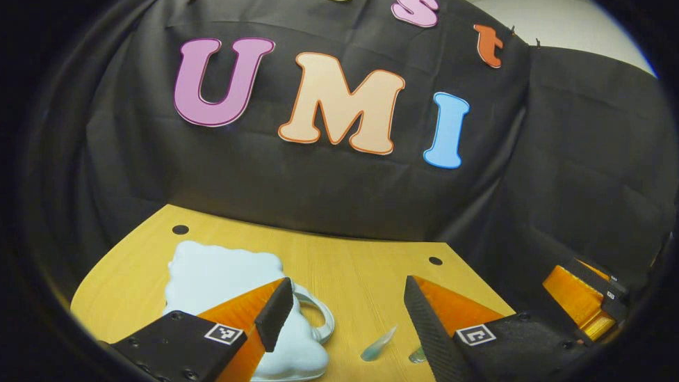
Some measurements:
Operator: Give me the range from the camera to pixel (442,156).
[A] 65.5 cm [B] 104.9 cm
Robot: A
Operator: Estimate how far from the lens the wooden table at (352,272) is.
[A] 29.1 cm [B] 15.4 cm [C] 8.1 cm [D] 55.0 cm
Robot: D
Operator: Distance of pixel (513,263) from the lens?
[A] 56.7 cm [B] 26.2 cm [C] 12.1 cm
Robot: A
